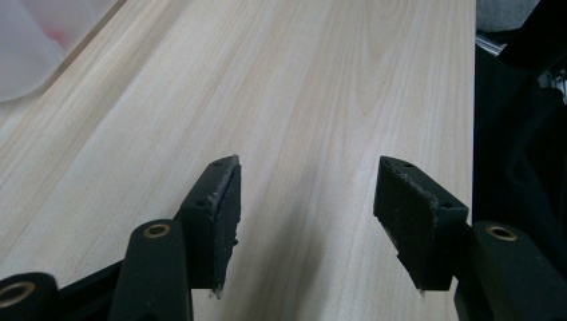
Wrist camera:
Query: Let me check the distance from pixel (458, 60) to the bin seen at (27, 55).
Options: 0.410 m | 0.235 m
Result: 0.235 m
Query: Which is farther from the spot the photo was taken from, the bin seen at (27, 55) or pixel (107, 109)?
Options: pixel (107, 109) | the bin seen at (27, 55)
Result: pixel (107, 109)
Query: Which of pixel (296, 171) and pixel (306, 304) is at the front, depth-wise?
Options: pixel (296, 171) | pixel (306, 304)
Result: pixel (306, 304)
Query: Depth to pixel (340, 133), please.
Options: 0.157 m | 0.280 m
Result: 0.157 m
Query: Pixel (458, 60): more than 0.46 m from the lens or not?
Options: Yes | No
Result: No
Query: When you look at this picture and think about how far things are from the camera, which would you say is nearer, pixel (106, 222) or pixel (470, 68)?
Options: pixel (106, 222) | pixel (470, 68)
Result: pixel (106, 222)
